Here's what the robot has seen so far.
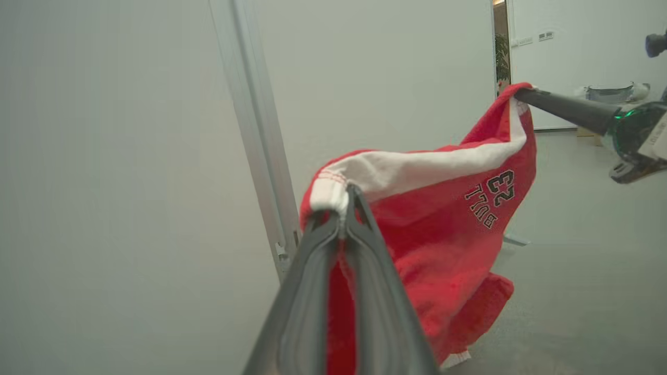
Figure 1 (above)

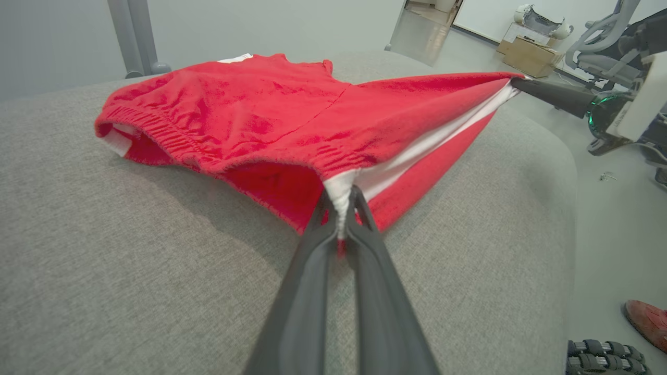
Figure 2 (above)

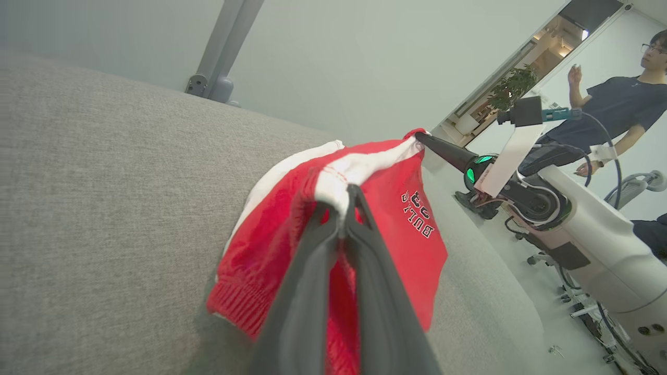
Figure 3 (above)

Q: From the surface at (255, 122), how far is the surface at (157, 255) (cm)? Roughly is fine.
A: Roughly 21 cm.
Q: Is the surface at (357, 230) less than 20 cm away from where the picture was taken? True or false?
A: True.
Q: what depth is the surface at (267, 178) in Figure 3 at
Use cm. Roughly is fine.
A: Roughly 22 cm.
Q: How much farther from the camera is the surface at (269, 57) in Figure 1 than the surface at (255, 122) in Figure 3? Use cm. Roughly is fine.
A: 10 cm.
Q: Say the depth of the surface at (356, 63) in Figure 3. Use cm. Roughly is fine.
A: Roughly 72 cm.
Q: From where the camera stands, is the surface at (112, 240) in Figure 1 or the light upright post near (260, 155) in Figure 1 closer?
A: The surface at (112, 240) in Figure 1.
